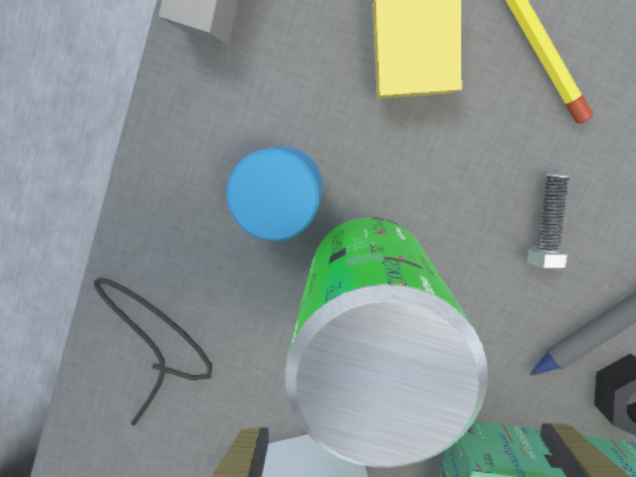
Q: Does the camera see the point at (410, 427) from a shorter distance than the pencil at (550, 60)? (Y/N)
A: Y
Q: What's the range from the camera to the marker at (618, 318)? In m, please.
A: The depth is 0.248 m.
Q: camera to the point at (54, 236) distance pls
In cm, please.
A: About 124.2 cm.
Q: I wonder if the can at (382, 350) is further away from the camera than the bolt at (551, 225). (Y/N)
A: N
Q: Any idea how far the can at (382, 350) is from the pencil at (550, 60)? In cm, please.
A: Somewhere around 17.6 cm.
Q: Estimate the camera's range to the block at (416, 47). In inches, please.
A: I'd say 8.3 in.
